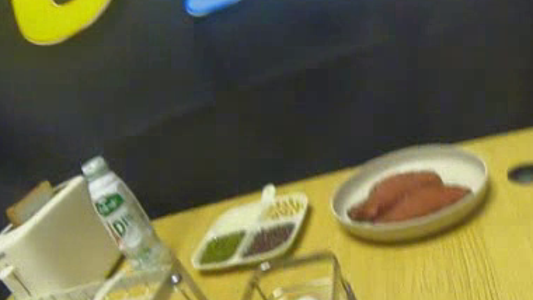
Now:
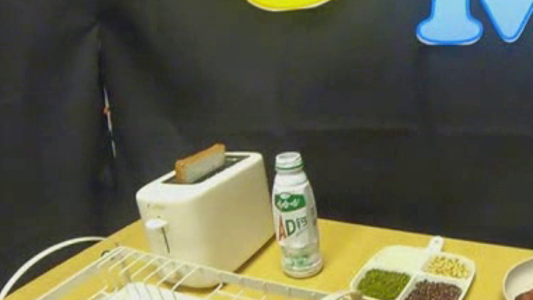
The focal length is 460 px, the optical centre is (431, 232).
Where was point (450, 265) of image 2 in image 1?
[284, 207]
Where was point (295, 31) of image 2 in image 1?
[81, 53]
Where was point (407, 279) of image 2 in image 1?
[244, 235]
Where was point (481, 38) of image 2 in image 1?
out of view
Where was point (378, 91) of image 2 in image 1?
[166, 75]
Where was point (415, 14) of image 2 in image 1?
out of view
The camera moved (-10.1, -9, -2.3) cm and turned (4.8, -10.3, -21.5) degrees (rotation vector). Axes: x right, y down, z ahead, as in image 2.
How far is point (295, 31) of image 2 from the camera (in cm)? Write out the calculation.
Match in image 1: (81, 53)
Lens distortion: too large to triangulate
Depth ≈ 71.1 cm
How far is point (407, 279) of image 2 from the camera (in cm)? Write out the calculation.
Match in image 1: (244, 235)
Lens distortion: too large to triangulate
Depth ≈ 62.0 cm
